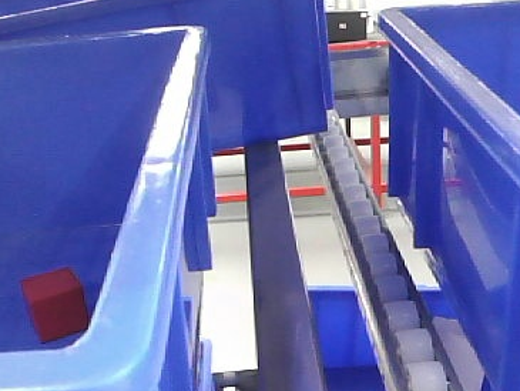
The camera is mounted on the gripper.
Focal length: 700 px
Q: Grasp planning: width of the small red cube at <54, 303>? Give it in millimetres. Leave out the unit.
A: 38
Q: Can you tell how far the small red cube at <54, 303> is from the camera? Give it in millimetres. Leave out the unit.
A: 486
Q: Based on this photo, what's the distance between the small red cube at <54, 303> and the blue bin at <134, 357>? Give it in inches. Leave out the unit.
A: 12.9
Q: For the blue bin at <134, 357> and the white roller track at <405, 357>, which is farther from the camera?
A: white roller track
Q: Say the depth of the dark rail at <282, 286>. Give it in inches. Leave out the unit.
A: 19.5
